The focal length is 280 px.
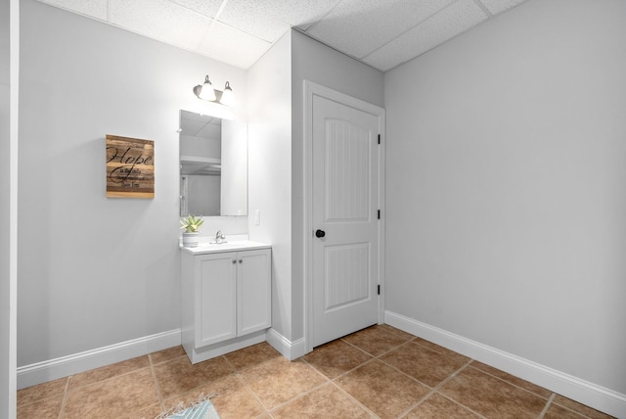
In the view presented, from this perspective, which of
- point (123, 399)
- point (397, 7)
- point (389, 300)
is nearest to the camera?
point (123, 399)

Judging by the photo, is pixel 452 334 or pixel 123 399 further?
pixel 452 334

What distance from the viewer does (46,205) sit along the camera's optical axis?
199 centimetres

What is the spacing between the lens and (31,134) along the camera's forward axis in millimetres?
1940

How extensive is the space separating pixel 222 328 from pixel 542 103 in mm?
2855

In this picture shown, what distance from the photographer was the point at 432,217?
8.40 feet

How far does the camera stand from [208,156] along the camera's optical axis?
8.70 feet

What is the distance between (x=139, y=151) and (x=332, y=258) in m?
1.85

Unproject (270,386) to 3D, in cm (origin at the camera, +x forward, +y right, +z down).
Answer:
(190, -29, 119)

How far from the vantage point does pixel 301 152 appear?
236cm

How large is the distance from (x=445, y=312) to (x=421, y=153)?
145 centimetres

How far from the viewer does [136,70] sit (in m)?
2.33

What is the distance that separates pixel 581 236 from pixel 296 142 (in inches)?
80.0

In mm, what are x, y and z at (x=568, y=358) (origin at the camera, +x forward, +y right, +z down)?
(1812, 1642, 958)

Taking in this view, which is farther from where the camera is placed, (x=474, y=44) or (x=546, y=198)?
(x=474, y=44)

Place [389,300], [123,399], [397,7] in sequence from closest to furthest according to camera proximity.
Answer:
[123,399], [397,7], [389,300]

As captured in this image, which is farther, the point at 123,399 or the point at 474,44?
the point at 474,44

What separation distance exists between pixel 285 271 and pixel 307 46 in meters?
1.91

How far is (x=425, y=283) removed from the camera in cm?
261

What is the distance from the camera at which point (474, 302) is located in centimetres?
228

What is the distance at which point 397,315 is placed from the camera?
2846mm

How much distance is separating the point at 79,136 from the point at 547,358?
3667mm

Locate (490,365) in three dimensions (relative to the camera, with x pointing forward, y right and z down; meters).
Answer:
(2.15, 1.35, 1.19)
